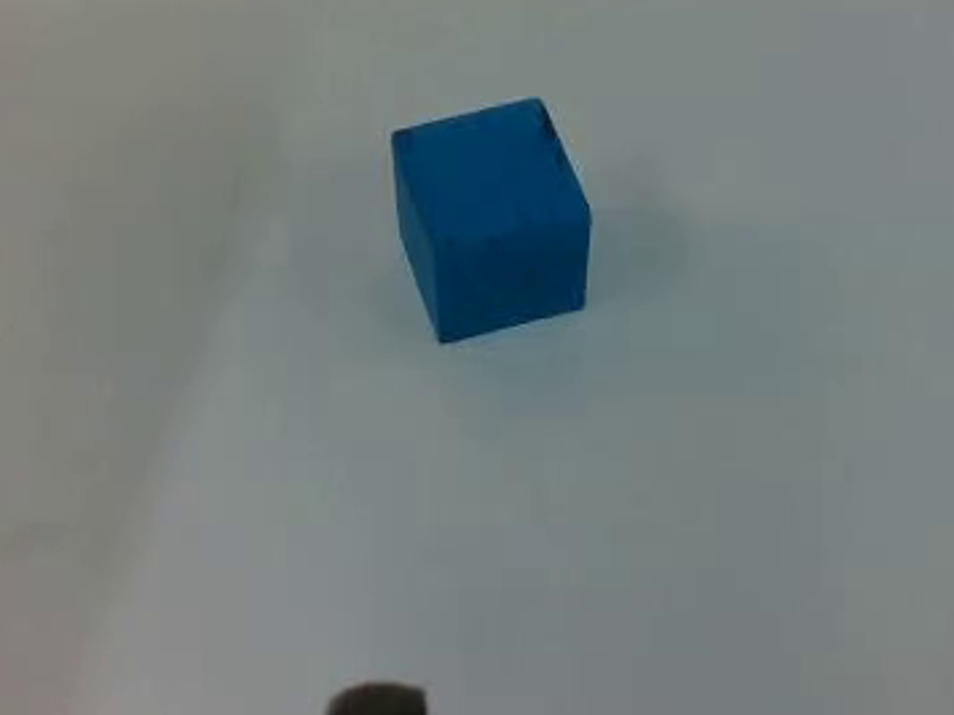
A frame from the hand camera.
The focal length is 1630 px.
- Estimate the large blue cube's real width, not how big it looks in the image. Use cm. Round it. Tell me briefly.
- 6 cm
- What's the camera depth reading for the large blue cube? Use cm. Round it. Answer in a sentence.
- The camera is 48 cm from the large blue cube.
